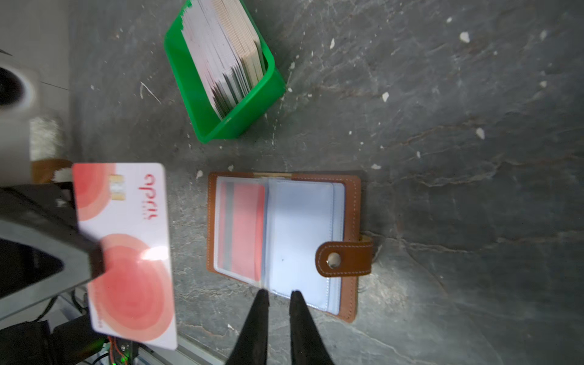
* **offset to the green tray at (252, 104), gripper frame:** 1 inch left, then 3 inches up, then 5 inches forward
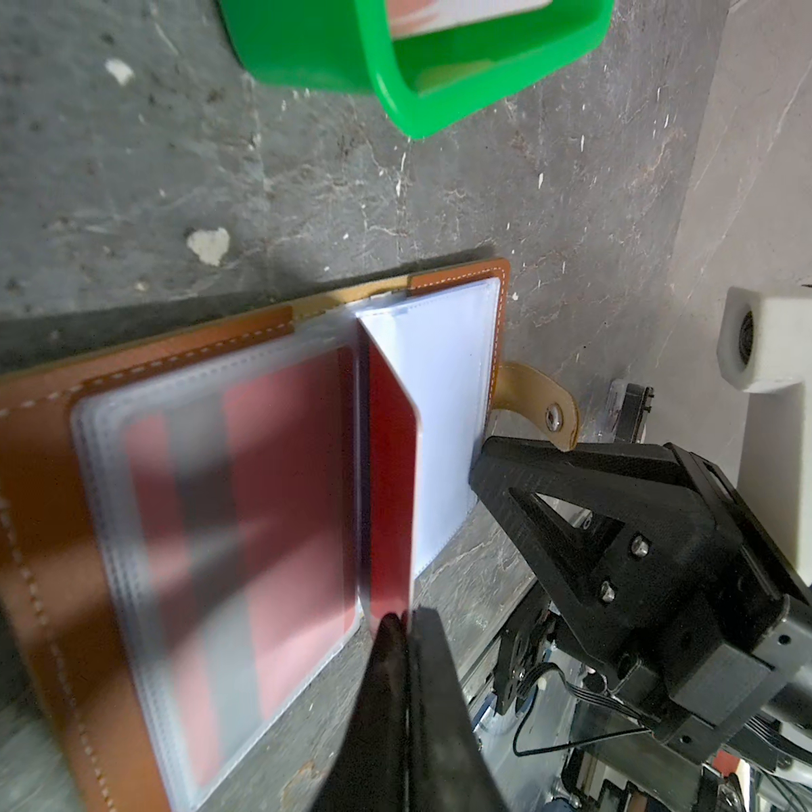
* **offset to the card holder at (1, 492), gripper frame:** 2 inches left, then 2 inches up, then 0 inches back
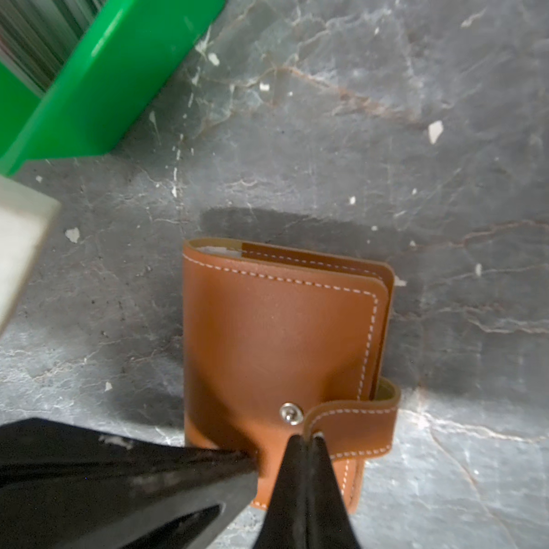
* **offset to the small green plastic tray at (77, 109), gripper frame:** 3 inches left, then 3 inches up, then 2 inches forward
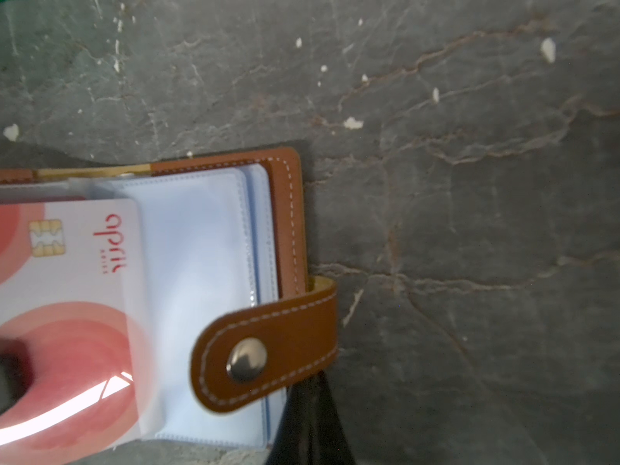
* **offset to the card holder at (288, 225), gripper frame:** 0 inches left, then 2 inches up, then 1 inch forward
